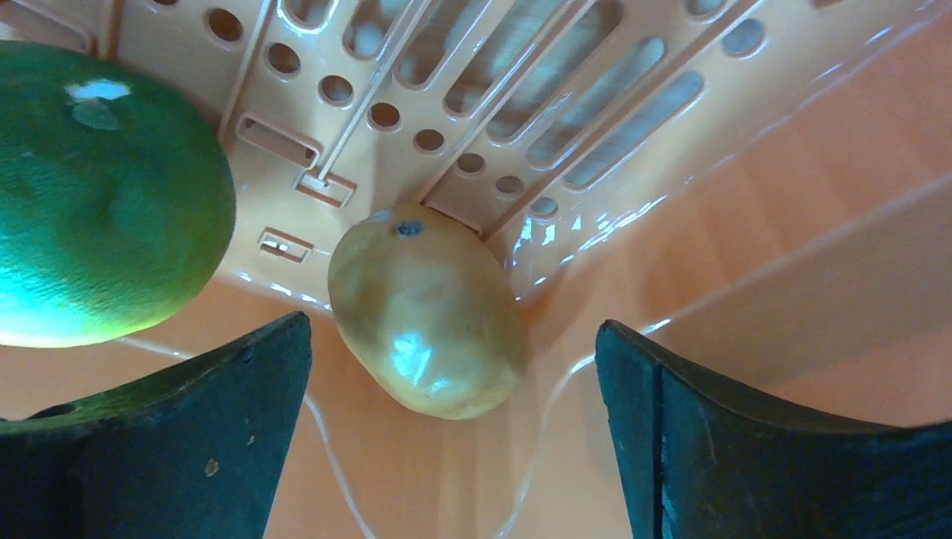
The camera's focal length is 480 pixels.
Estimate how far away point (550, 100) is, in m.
0.14
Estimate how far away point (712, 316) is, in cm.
14.1
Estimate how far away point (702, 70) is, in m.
0.13
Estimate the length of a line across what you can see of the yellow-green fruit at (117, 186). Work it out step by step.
Actual size ≈ 6.9 cm
Opposite edges: (117, 65), (117, 337)
Size in pixels = 337 - 65 = 272 px
